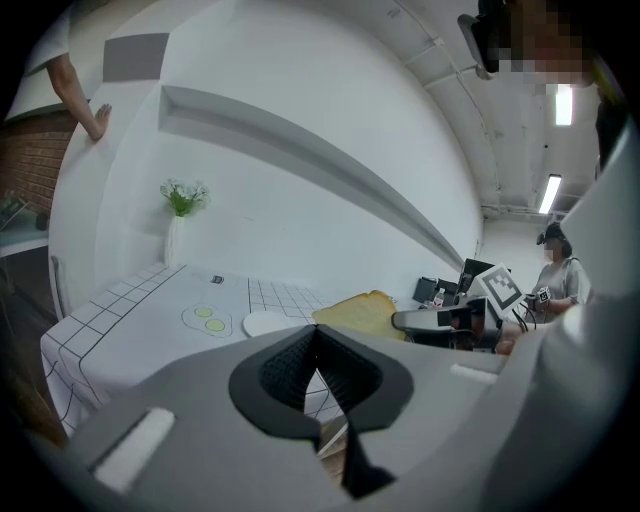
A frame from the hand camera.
please estimate depth for the spot at pixel [226, 228]
0.623 m
Of the plate at [266, 322] and the bread at [363, 312], is the latter farther from the camera? Write 1 for yes and 0 for no.
0
Less than 2 m from the camera: is that where the spot at pixel [444, 229] is? Write 1 for yes and 0 for no.
1
The spot at pixel [420, 272] is it farther from camera than the flower vase at [181, 215]? Write 1 for yes and 0 for no.
1
So how far away from us is the spot at pixel [239, 184] in this picture?
0.610 m
Camera distance of the spot at pixel [334, 276]?
0.944 m
Find the depth of the spot at pixel [322, 171].
0.775 m
